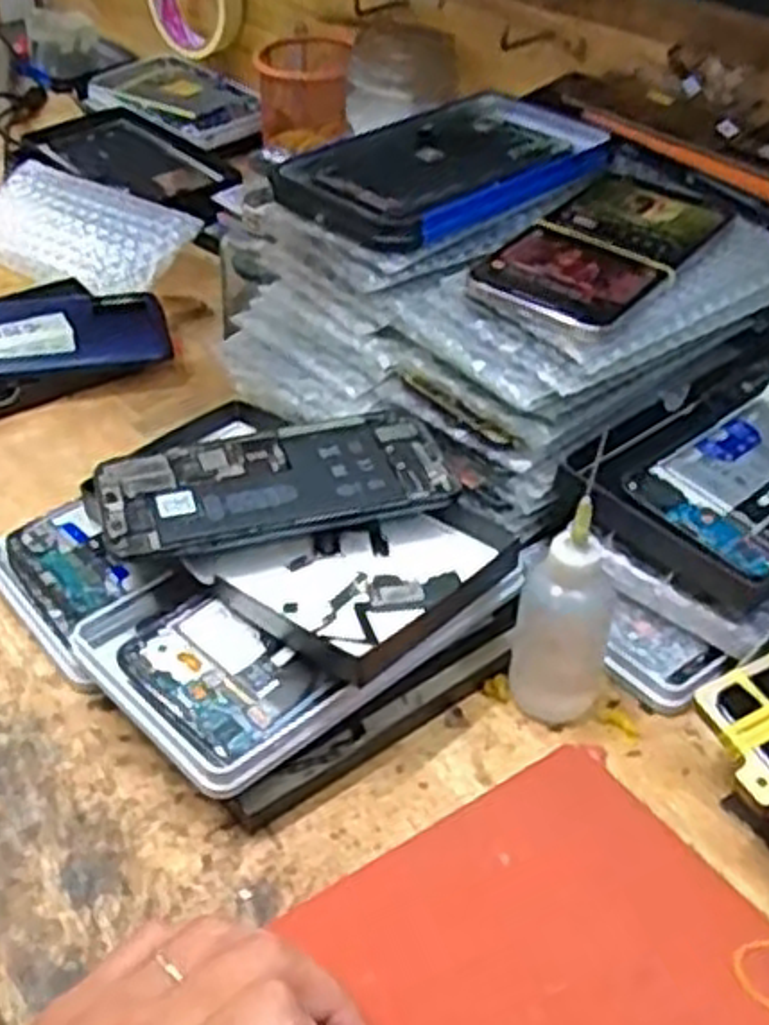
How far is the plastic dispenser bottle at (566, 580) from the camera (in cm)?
43.8
